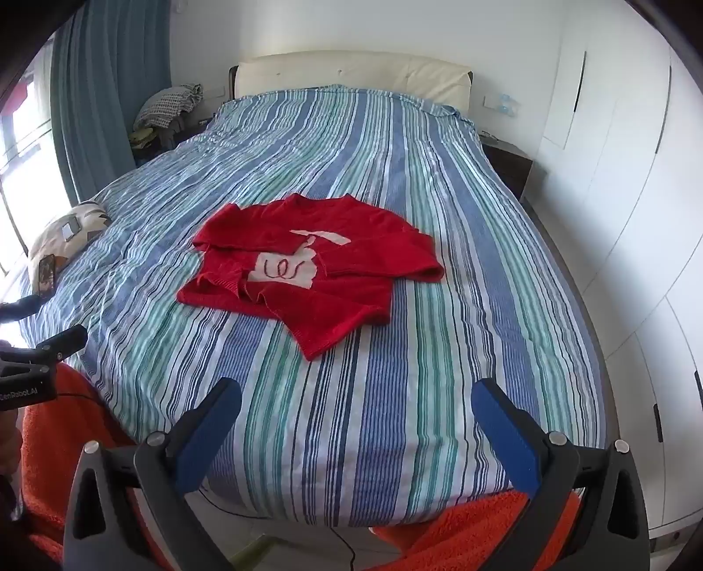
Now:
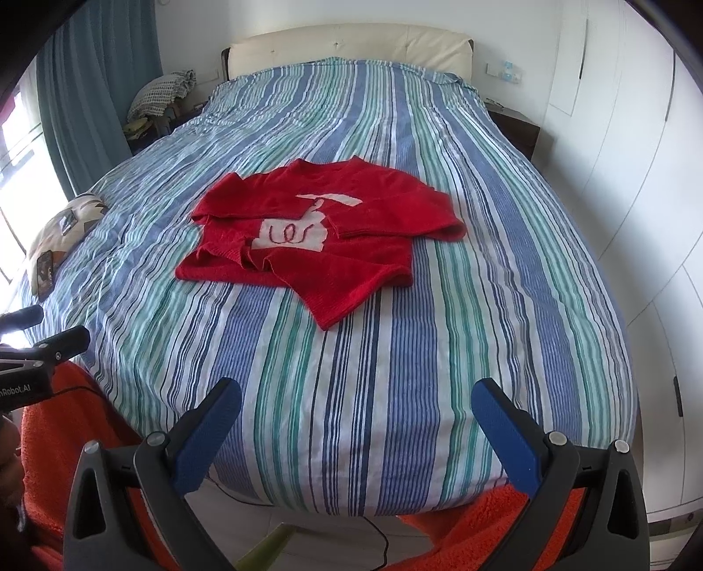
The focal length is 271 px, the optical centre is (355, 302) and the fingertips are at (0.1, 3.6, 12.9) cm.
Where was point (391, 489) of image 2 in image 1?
[362, 501]
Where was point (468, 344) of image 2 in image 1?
[436, 378]
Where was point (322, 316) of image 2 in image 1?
[308, 348]
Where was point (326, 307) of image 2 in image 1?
[311, 340]
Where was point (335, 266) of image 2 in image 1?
[321, 303]
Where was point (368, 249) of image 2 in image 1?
[353, 288]
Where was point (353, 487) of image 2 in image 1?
[328, 498]
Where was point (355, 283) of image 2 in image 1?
[338, 320]
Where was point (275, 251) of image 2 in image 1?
[269, 285]
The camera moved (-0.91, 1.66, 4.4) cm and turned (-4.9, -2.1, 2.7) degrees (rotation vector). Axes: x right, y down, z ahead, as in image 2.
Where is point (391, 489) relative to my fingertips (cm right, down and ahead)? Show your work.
Match in image 1: (362, 501)
Lens distortion: too large to triangulate
Estimated depth ≈ 23.3 cm
Right of the camera ≈ 3.8 cm
Down from the camera ≈ 19.6 cm
Offset = (right, down, depth) − fingertips = (3.8, 19.6, 23.3) − (0.1, 3.6, 12.9) = (3.7, 16.0, 10.4) cm
Between the fingers? no
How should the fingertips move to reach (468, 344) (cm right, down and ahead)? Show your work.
Match in image 1: (436, 378)
Lens distortion: too large to triangulate
Estimated depth ≈ 29.6 cm
Right of the camera ≈ 13.2 cm
Down from the camera ≈ 4.9 cm
Offset = (right, down, depth) − fingertips = (13.2, 4.9, 29.6) − (0.1, 3.6, 12.9) = (13.1, 1.3, 16.7) cm
Between the fingers? no
